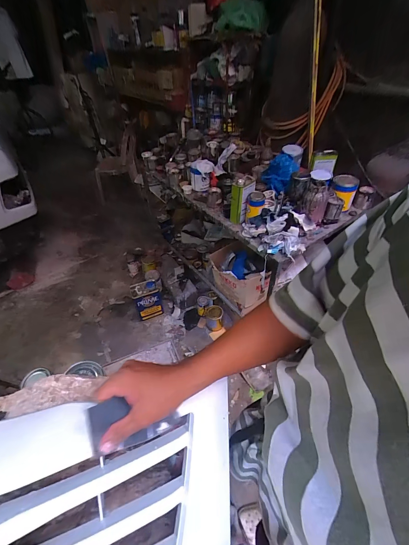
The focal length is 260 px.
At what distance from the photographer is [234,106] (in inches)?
78.22

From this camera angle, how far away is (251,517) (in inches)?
38.27

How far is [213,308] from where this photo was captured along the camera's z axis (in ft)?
5.027

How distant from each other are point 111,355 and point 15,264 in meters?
1.008

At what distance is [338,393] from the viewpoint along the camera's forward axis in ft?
0.831

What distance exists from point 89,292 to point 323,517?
1983mm

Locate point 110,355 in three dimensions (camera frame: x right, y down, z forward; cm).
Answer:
(-54.2, 47.8, 147.0)

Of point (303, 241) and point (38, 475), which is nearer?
point (38, 475)

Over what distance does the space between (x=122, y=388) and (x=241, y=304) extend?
111.5 centimetres

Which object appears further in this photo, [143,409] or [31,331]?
[31,331]

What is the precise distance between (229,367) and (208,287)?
1.357 meters

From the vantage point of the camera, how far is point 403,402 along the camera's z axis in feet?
0.623

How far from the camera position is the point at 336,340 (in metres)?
0.259

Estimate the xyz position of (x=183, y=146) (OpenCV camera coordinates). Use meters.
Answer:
(-0.128, -0.743, 1.544)

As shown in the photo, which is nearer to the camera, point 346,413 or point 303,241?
point 346,413

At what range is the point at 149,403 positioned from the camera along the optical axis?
31.7 centimetres

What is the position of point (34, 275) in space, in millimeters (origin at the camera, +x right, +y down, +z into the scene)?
(-1286, 23, 1922)

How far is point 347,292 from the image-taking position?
12.02 inches

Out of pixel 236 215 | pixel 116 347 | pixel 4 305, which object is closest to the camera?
pixel 236 215

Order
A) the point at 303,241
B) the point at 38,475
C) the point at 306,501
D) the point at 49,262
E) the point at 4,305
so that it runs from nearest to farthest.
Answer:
the point at 306,501, the point at 38,475, the point at 303,241, the point at 4,305, the point at 49,262

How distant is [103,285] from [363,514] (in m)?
1.877

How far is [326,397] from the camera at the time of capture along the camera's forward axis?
0.867 ft

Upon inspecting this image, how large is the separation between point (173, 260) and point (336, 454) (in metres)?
1.660
